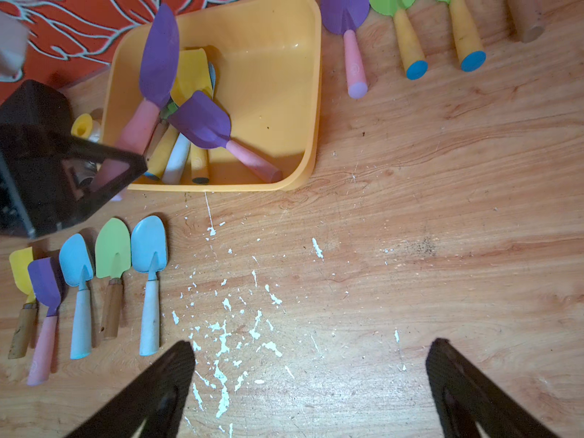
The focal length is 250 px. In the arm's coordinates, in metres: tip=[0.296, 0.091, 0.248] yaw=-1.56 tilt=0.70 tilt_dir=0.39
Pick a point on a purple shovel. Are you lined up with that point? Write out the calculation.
Purple shovel: pixel (344, 14)
Where the gripper would land if lowered vertically: (366, 289)
Gap right in the picture ≈ -0.017 m
Gap up in the picture ≈ 0.369 m
Picture right, in the arm's axes = (cos(yaw), sin(yaw)) = (cos(-1.56), sin(-1.56)) = (0.011, -1.000)
Picture up, in the arm's axes = (-sin(yaw), cos(yaw)) = (1.000, 0.011)
Move = gap right * picture right + gap up * picture up = -0.017 * (0.011, -1.000) + 0.369 * (1.000, 0.011) = (0.369, 0.021) m
New position = tip + move = (0.296, 0.091) + (0.369, 0.021) = (0.665, 0.112) m
Distance to move = sqrt(0.369^2 + 0.021^2) = 0.370 m
Lined up (within 0.02 m)? 0.370 >= 0.02, so no
